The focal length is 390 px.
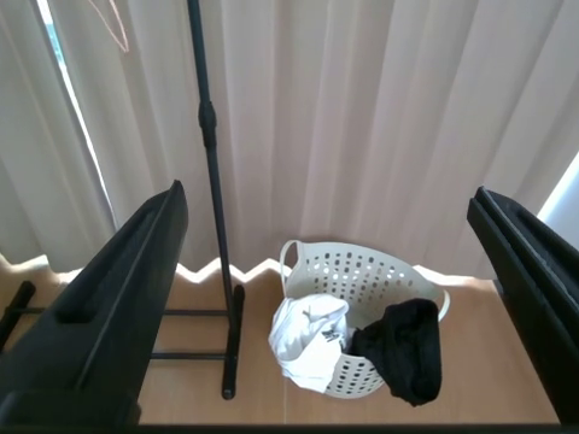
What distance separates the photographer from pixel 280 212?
1.359 meters

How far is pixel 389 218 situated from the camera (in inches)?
52.94

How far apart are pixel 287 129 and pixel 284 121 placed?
0.026 meters

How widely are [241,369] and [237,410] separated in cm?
12.8

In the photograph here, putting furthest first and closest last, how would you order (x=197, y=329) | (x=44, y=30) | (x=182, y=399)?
(x=197, y=329)
(x=182, y=399)
(x=44, y=30)

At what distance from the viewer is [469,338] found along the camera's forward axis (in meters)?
1.374

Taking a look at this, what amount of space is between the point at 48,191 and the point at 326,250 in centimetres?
88.7

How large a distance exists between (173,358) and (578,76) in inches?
55.03

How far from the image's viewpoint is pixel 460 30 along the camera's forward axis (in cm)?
90.0

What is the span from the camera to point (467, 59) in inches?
37.28

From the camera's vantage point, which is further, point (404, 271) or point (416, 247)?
point (416, 247)

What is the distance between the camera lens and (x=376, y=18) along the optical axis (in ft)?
2.935

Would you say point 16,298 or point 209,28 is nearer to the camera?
point 209,28

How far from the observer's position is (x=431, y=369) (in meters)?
0.888

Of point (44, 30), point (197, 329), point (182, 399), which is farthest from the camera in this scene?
point (197, 329)

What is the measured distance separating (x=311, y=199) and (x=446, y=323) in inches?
26.89

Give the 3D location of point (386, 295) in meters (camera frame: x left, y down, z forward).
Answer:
(-0.321, 0.258, 1.281)

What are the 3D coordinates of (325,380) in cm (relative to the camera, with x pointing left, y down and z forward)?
(-9.0, 40.1, 96.3)

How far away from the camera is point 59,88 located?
1.005 metres

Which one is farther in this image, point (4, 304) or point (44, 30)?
point (4, 304)

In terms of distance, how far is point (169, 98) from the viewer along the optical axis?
1041 millimetres

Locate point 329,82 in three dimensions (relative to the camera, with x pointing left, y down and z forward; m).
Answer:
(-0.105, -0.341, 0.999)

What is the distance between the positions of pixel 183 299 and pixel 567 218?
1.300 metres
